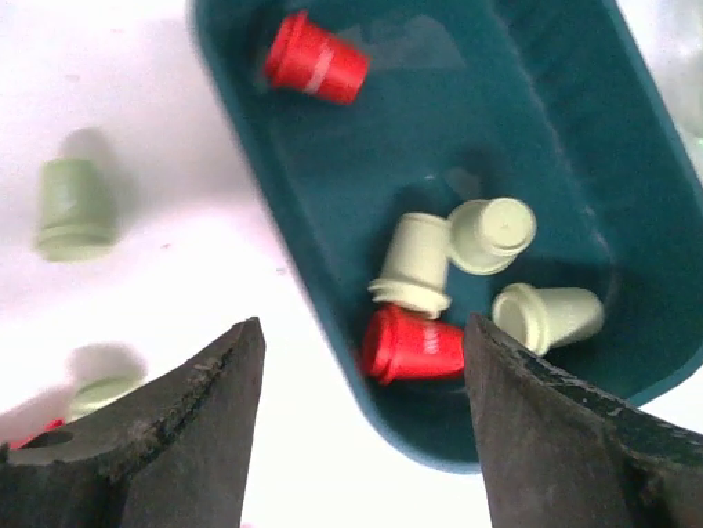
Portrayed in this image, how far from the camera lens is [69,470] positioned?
0.056 metres

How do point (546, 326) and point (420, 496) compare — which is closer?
point (546, 326)

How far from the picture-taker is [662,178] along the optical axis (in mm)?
233

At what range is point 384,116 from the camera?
10.70 inches

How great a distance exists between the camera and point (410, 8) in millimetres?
273

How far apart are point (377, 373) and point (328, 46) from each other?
0.486 feet

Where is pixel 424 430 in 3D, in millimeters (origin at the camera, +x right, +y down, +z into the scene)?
(31, 71, 233)

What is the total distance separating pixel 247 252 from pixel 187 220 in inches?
1.33

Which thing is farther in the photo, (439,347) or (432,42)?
(432,42)

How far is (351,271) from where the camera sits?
268 millimetres

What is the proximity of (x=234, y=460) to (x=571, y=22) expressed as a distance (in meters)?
0.231

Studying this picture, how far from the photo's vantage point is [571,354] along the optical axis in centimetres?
26.6

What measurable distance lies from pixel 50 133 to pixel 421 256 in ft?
0.623

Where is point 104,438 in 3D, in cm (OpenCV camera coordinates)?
(-3.4, 2.4, 7.4)

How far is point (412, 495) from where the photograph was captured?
0.270 meters

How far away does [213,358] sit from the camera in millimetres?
116

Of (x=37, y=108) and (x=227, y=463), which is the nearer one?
(x=227, y=463)

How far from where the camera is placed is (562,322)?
0.249m

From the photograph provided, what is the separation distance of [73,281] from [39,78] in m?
0.102

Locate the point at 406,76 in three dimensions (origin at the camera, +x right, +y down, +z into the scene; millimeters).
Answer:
(28, -95, 273)

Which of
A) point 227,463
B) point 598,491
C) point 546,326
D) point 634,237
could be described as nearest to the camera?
point 598,491

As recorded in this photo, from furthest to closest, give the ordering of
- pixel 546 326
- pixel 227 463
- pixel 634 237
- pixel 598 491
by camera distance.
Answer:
pixel 634 237 → pixel 546 326 → pixel 227 463 → pixel 598 491

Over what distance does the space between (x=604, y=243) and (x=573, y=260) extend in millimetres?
18
